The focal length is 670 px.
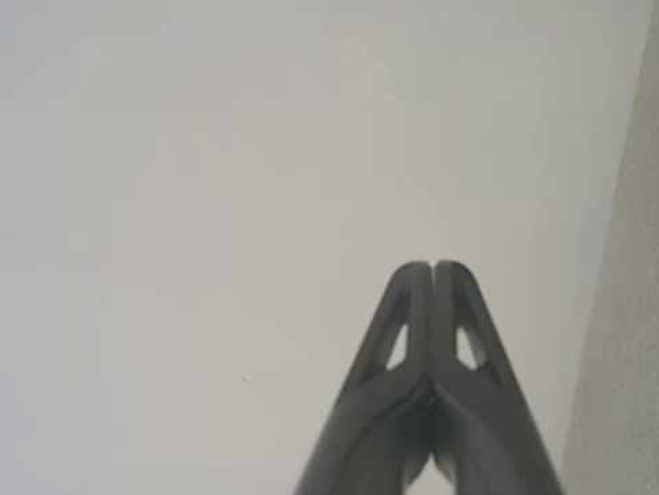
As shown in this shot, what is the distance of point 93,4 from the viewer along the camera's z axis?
0.494m

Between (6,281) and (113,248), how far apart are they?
0.097 metres

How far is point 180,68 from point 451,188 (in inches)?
9.22

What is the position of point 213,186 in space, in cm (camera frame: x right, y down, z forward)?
(-9.4, -5.0, 56.3)

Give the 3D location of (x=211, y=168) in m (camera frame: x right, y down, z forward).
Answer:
(-0.094, -0.064, 0.555)

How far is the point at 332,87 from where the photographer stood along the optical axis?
517 millimetres

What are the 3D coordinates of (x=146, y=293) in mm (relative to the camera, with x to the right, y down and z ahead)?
(-156, 39, 617)

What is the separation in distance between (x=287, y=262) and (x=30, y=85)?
0.797 feet

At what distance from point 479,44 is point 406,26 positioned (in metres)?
0.058

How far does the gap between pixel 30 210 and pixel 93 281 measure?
0.079 meters

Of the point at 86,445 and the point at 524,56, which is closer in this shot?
the point at 524,56

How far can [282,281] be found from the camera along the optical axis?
60.8 centimetres

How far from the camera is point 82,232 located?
58.6cm

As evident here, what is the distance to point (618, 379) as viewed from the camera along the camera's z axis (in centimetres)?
39.3

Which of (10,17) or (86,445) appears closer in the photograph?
(10,17)

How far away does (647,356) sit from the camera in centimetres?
34.0

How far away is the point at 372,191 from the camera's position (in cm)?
55.9

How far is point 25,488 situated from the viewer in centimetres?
73.1

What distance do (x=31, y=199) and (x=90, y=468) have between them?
0.290 meters

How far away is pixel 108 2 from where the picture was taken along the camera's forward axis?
0.493 m
